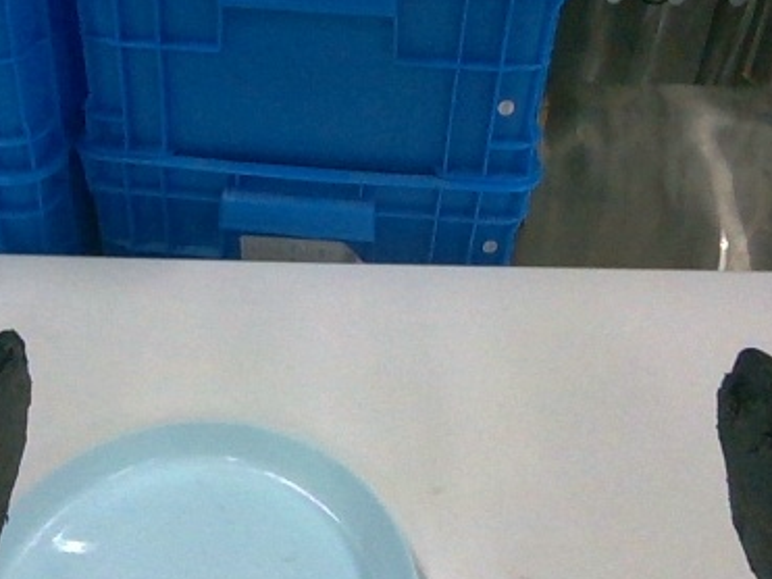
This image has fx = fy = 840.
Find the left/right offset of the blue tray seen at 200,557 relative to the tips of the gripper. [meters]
Left: 0.051 m.
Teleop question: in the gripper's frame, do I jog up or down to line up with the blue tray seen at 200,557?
Down.
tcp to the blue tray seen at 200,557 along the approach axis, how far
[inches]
~5.9 in.
